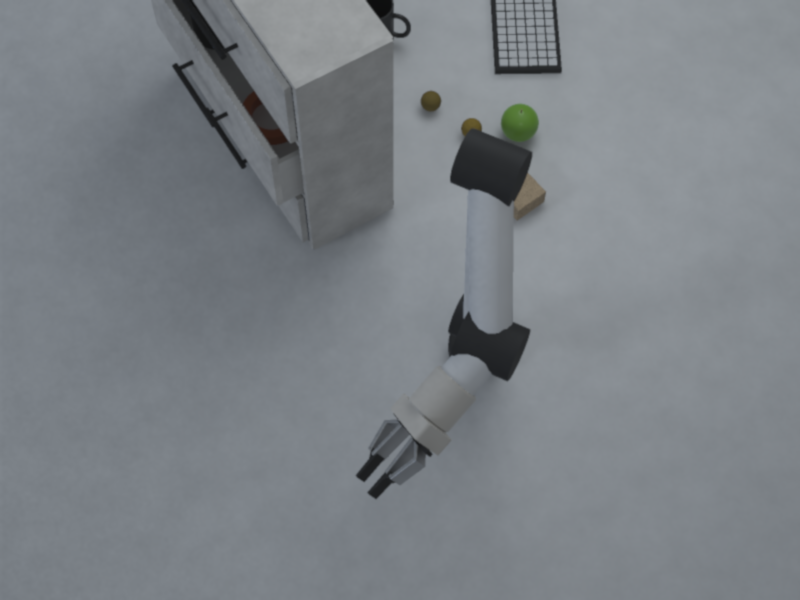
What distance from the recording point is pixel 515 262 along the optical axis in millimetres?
2513

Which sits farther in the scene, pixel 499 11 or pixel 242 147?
pixel 499 11

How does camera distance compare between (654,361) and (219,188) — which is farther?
(219,188)

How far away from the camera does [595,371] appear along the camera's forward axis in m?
2.417

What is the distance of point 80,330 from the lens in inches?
96.45

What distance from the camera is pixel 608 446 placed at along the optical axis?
235.5 centimetres

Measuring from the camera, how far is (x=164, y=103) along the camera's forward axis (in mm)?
2667

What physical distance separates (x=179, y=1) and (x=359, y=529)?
99.7 centimetres

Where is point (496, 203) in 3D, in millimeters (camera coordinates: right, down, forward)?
(127, -127, 1821)

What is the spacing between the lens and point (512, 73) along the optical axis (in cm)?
269.5

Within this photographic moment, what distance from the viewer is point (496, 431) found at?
2.366m

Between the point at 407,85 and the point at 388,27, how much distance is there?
0.381ft

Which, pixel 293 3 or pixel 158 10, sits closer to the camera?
pixel 293 3

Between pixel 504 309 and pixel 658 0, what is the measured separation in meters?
1.160

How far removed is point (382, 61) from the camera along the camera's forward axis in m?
2.145

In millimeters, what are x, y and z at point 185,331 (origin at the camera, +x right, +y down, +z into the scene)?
(-379, 56, 2449)

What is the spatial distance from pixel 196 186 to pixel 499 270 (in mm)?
910
